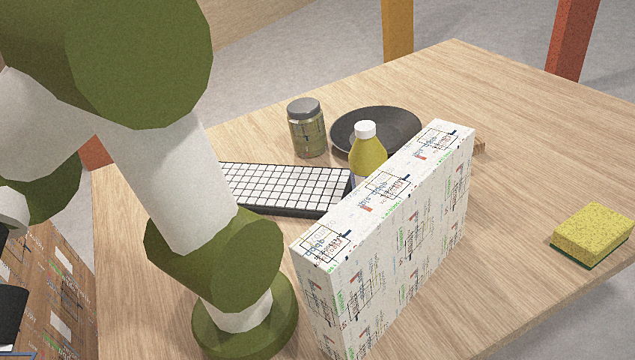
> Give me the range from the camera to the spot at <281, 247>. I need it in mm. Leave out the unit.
462
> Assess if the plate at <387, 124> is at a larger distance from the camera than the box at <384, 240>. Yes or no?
Yes
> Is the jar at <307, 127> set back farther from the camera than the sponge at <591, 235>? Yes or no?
Yes
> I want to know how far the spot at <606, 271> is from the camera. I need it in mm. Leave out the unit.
526
